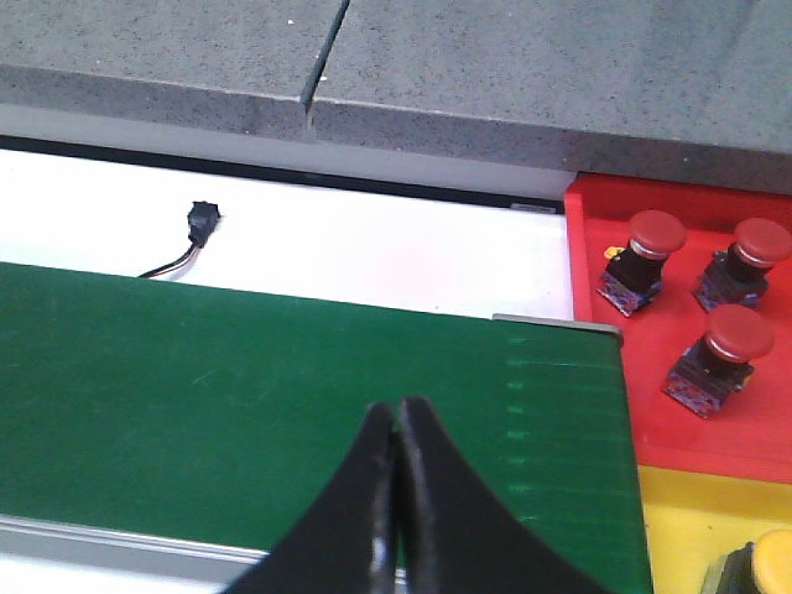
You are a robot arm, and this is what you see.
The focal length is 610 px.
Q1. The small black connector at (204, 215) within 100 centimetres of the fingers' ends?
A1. Yes.

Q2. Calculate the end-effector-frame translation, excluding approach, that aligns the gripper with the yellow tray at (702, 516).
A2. 18.1 centimetres right / 18.9 centimetres down.

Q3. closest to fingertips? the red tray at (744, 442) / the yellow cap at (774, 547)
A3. The yellow cap.

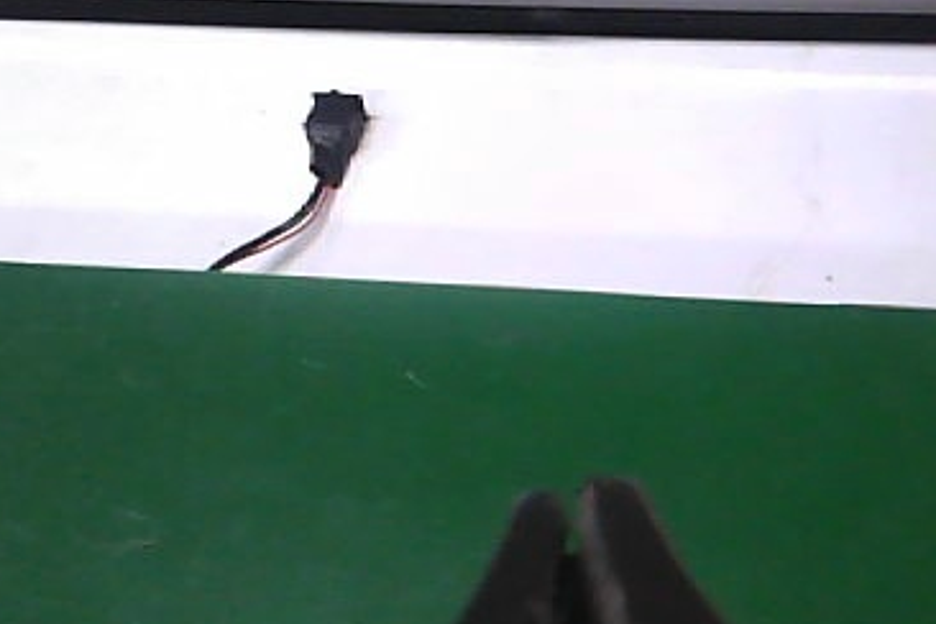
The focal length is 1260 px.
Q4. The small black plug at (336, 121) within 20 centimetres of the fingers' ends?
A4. No.

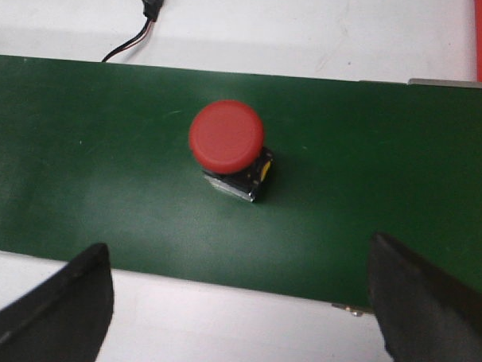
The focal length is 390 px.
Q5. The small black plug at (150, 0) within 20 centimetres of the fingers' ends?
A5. No.

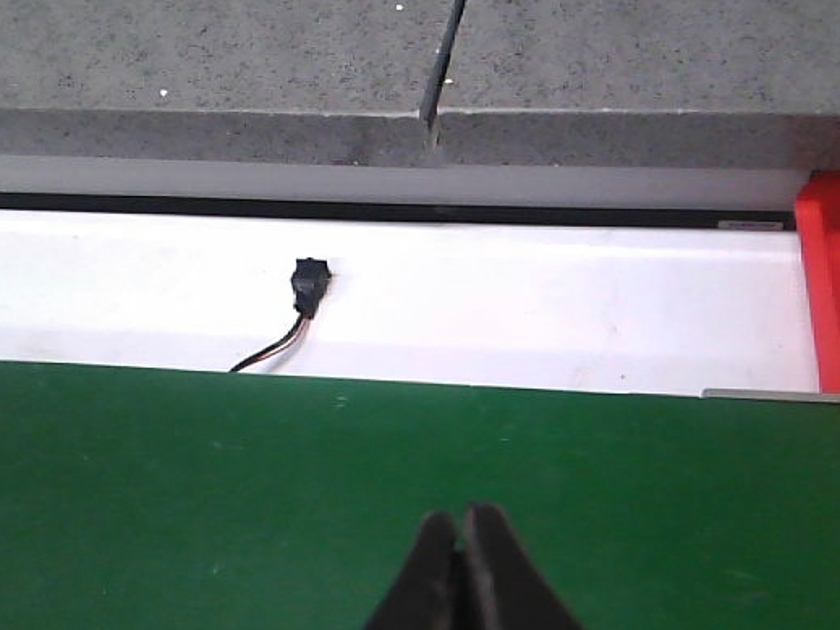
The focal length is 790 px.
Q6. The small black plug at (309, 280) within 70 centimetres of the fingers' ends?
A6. Yes.

